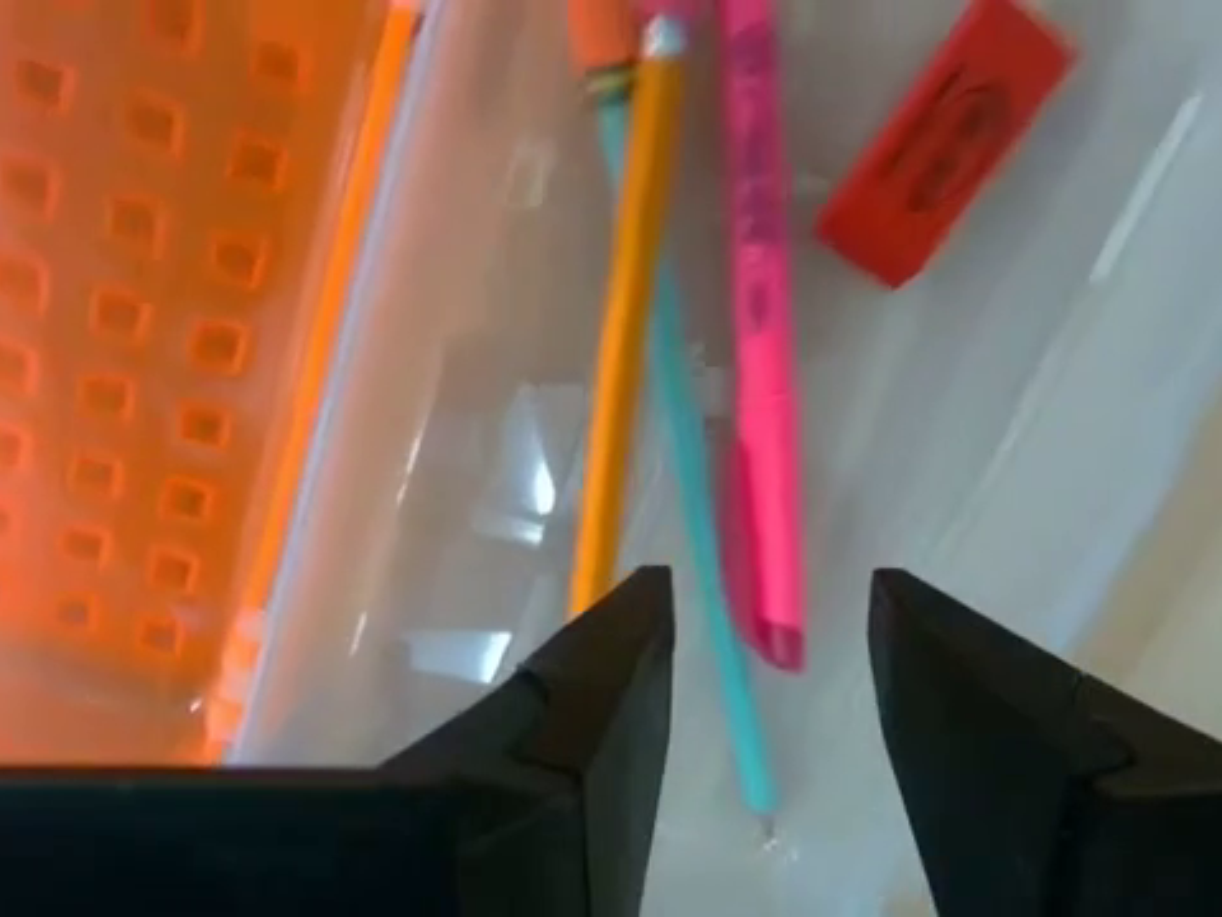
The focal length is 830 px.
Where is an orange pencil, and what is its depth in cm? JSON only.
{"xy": [625, 357], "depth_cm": 14.8}
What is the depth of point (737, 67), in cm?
14.0
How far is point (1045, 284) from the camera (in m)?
0.17
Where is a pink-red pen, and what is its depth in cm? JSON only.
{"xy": [757, 332], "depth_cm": 15.3}
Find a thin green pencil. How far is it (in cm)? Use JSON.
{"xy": [721, 627], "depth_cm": 19.1}
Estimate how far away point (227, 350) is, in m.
0.16
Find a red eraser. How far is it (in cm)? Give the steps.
Location: (945, 141)
Edges: (900, 107), (993, 174)
Span in the image = √((993 - 900)² + (174 - 107)²) = 115 px
Real span ≈ 2.1 cm
Distance from the camera = focal length × real span / span in the image = 830 × 2.1 / 115 = 15.2 cm
